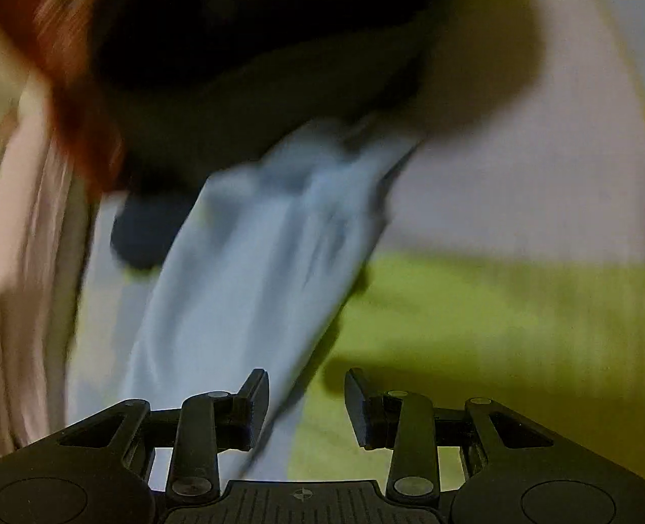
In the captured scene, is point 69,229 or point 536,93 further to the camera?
point 69,229

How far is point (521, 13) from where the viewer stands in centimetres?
12.5

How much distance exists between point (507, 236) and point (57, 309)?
66.6cm

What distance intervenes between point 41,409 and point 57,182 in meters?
0.40

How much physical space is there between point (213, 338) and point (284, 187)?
0.11m

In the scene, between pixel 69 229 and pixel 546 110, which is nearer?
pixel 546 110

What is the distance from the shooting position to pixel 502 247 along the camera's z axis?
11.9 cm

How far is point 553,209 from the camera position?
108 mm

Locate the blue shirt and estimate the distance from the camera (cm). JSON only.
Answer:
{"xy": [253, 266], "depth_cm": 21.5}

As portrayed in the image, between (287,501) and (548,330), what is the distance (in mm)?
93

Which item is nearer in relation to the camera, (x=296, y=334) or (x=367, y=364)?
(x=367, y=364)

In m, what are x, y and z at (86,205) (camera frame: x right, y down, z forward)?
(-0.421, -0.109, 0.579)

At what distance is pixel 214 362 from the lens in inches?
8.93

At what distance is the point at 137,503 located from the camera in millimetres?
46

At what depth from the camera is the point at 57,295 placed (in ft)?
1.74

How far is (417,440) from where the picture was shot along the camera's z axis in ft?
0.23

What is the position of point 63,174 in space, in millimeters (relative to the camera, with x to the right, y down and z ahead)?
(-450, -163, 536)

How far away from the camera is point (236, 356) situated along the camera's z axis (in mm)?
211
